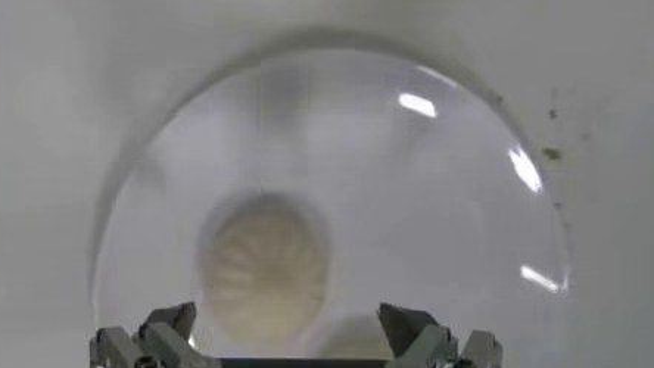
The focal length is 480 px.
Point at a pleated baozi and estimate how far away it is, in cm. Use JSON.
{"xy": [264, 270], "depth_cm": 31.8}
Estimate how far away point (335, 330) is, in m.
0.327
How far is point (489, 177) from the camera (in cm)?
33.5
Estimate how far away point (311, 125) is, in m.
0.317
